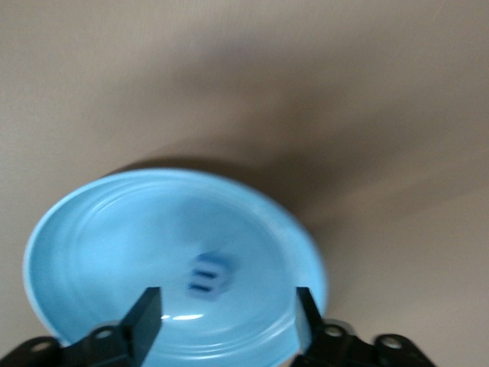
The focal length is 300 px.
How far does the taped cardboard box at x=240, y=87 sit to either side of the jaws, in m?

I can't find the taped cardboard box in this picture.

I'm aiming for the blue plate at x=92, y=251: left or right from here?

From what I can see, left.

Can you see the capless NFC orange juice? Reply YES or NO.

NO

